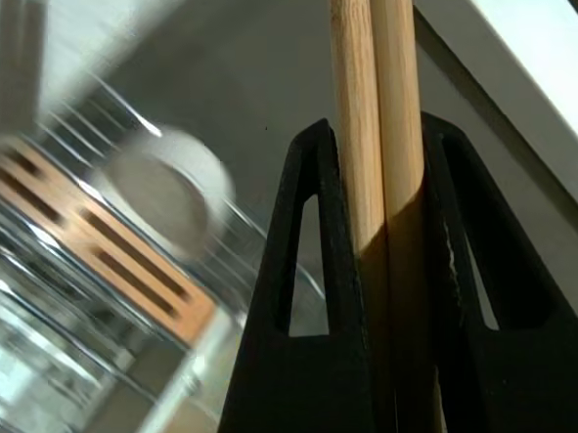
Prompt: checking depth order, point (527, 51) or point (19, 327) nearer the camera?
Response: point (527, 51)

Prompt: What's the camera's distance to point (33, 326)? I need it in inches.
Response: about 22.5 inches

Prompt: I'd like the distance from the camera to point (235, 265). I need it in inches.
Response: about 23.5 inches

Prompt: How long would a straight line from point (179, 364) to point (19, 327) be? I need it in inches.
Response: about 5.5 inches

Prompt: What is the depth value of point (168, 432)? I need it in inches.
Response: about 21.4 inches

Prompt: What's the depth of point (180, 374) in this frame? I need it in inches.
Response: about 22.4 inches

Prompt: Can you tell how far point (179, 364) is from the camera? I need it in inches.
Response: about 22.7 inches

